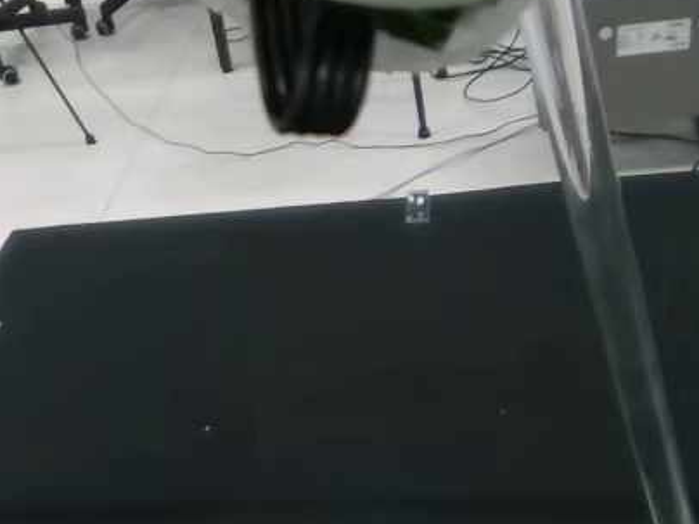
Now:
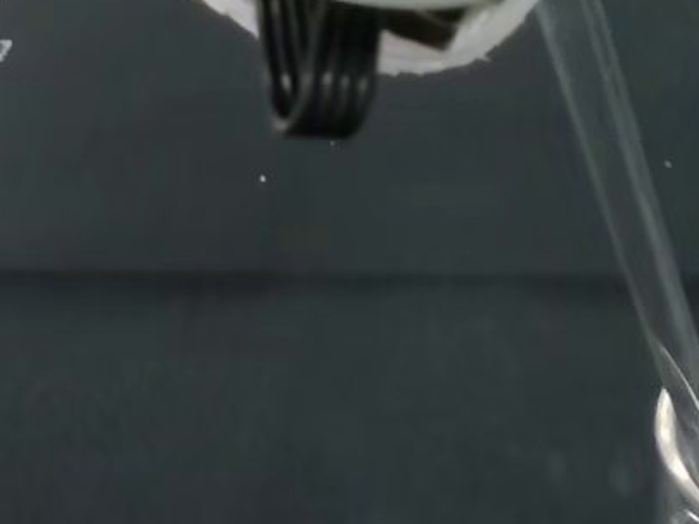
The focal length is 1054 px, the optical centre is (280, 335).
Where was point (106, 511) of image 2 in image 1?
out of view
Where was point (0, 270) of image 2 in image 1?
[3, 509]
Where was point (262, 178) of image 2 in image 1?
[205, 428]
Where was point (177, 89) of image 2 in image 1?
[136, 358]
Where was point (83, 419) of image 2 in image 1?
out of view
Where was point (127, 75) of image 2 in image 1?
[95, 348]
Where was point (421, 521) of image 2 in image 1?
out of view
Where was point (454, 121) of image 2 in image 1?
[348, 381]
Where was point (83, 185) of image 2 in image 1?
[66, 438]
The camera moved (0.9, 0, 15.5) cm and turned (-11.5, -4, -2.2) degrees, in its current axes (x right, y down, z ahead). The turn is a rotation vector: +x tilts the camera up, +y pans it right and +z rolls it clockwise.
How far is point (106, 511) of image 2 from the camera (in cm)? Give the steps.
Same point in image 1: out of view, so can't triangulate
Estimated depth ≈ 37.9 cm
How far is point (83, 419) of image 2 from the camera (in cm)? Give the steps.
Same point in image 1: out of view, so can't triangulate
Estimated depth ≈ 41.2 cm
